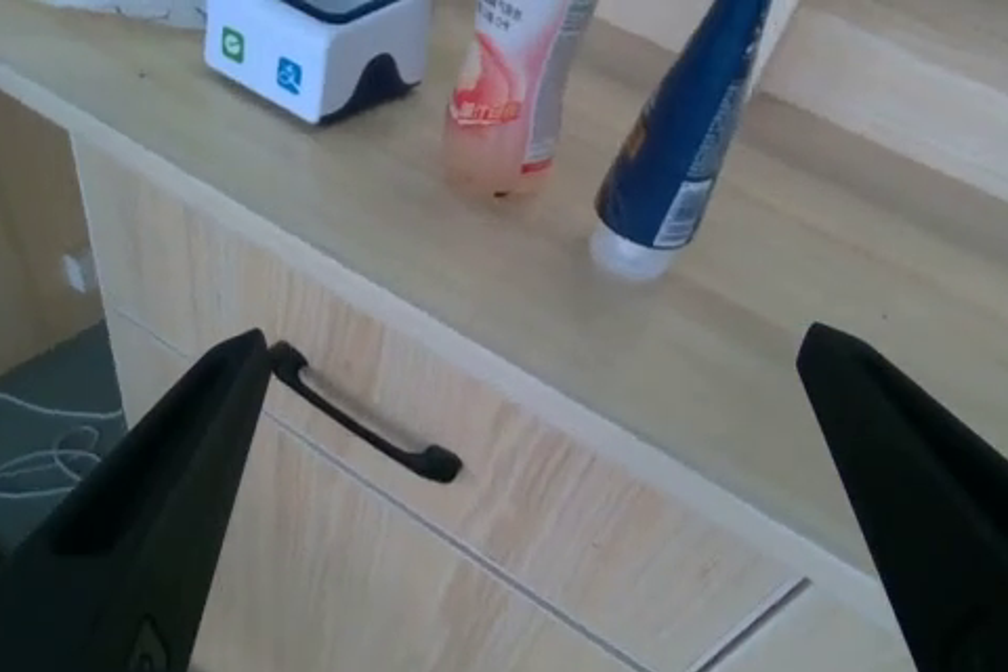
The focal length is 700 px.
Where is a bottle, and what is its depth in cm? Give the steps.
Location: (513, 95)
Edge pixels: (459, 73), (562, 102)
Span in the image = √((562 − 459)² + (102 − 73)²) = 107 px
Actual span ≈ 5.9 cm
Distance from the camera = focal length × actual span ÷ span in the image = 700 × 5.9 ÷ 107 = 38.6 cm
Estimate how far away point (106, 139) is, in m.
0.396
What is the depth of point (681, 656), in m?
0.392
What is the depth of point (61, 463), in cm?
131.4
